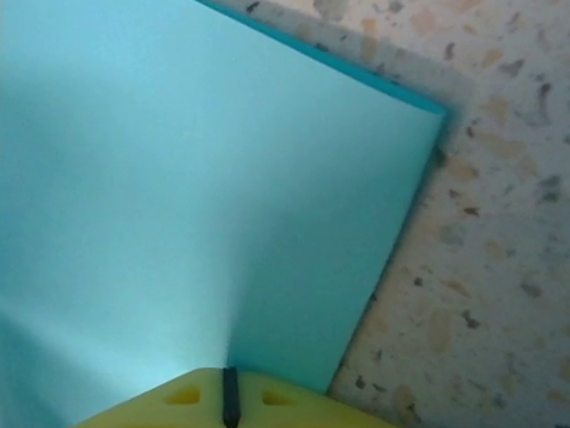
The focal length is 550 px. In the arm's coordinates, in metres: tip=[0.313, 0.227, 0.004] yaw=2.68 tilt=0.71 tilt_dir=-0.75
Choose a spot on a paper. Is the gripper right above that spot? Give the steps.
Paper: pixel (201, 193)
Where the gripper would land: (239, 394)
Offset right in the image ≈ -0.006 m
Offset up in the image ≈ 0.035 m
Image right, in the arm's axes = (cos(yaw), sin(yaw)) = (cos(2.68), sin(2.68)) = (-0.895, 0.445)
Image up, in the arm's axes = (-sin(yaw), cos(yaw)) = (-0.445, -0.895)
Move = offset right × image right + offset up × image up = -0.006 × (-0.895, 0.445) + 0.035 × (-0.445, -0.895) = (-0.010, -0.034) m
Target = tip + move = (0.313, 0.227) + (-0.010, -0.034) = (0.303, 0.193) m
Length of the move = √((-0.010)² + (-0.034)²) = 0.035 m
Lined up (within 0.02 m)? 0.035 ≥ 0.02, so no
